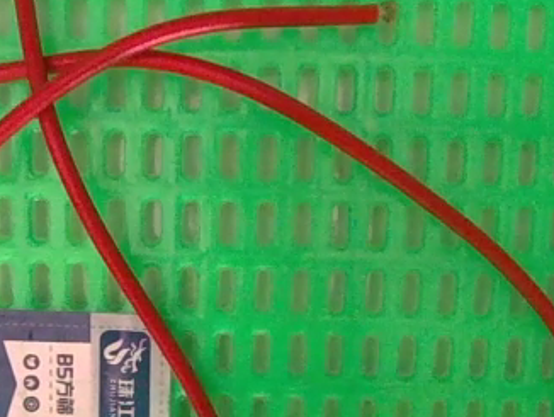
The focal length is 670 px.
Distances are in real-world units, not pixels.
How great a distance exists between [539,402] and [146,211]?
7.9 cm

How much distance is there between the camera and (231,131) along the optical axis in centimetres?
11.8

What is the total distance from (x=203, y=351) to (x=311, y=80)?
0.052m

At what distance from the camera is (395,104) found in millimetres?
119

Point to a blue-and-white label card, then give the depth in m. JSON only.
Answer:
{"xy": [65, 407], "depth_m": 0.118}

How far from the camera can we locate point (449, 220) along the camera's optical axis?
0.386 ft

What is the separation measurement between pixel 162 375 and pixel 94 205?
0.033m

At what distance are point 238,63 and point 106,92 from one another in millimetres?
24

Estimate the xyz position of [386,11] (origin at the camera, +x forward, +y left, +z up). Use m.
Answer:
(0.118, -0.019, 0.034)

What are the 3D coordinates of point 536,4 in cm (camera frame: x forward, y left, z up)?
(11.9, -4.4, 3.5)

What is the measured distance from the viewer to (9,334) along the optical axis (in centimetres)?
11.7

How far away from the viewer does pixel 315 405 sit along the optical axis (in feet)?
0.397

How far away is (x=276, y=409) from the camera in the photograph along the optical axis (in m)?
0.121

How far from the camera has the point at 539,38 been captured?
0.119 metres

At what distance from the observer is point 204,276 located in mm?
119
